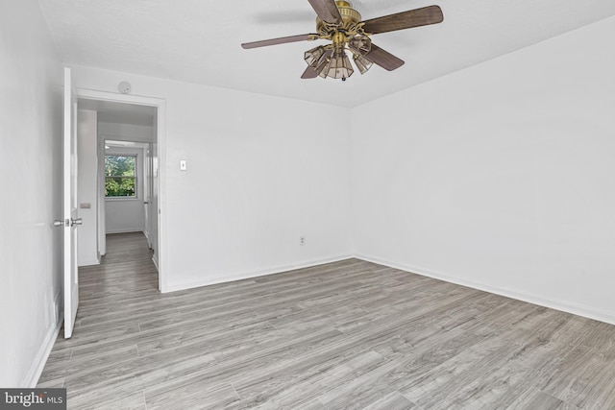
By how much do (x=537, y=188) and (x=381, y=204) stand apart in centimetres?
201

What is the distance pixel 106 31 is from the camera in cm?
251

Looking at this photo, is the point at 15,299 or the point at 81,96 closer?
the point at 15,299

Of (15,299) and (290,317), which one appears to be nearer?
(15,299)

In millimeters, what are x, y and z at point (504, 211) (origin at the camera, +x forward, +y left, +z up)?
(3207, -2001, -69)

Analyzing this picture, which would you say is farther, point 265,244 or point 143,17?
point 265,244

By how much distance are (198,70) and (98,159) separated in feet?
12.1

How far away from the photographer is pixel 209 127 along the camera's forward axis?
12.5 feet

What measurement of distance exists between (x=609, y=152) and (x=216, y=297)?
377cm

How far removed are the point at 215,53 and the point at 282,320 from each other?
250 centimetres

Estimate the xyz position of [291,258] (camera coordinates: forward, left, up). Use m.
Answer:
(4.50, 0.23, -0.77)

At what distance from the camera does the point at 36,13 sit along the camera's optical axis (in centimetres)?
208

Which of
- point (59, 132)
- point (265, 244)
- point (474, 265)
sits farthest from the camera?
point (265, 244)

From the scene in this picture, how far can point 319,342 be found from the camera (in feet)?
7.66

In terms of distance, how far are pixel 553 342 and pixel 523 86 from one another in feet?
7.45

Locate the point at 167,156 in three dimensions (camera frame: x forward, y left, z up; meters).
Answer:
(3.58, 1.59, 0.56)

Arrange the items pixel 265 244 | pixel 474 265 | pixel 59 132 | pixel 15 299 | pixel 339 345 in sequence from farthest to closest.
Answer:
pixel 265 244 > pixel 474 265 > pixel 59 132 > pixel 339 345 > pixel 15 299

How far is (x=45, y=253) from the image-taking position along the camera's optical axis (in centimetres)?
224

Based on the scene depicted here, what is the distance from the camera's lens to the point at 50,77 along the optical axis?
2473 mm

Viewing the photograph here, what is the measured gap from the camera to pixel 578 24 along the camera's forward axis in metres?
2.58

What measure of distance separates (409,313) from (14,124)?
3.04 metres

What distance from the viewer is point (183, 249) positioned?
3.67 metres

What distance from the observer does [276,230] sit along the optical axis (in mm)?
4359
